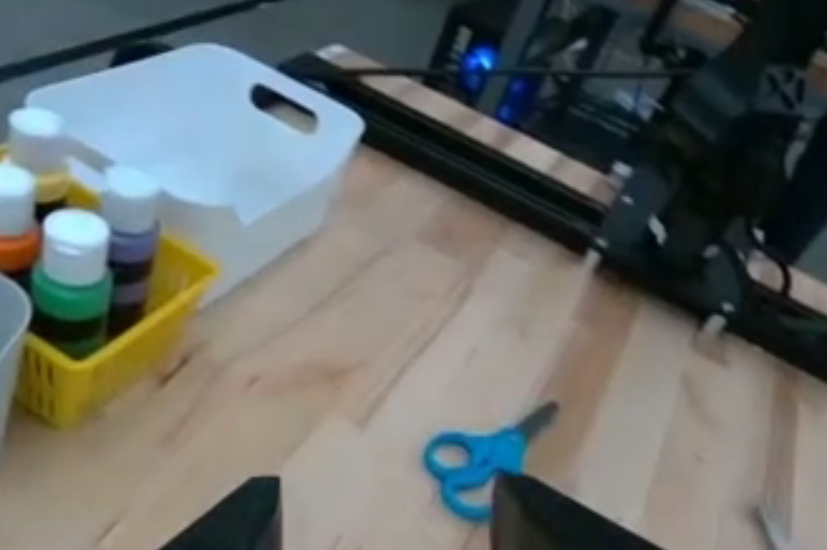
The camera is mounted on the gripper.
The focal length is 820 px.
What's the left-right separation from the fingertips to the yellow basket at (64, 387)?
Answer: 12.6 centimeters left.
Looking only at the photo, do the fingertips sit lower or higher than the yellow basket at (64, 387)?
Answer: Lower.
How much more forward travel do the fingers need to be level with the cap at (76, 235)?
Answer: Approximately 23.9 centimeters.
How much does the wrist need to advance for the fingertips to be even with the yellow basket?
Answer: Approximately 23.9 centimeters.
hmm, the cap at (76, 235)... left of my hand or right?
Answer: Left.
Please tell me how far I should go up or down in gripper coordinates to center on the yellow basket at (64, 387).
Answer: 7.3 centimeters down.
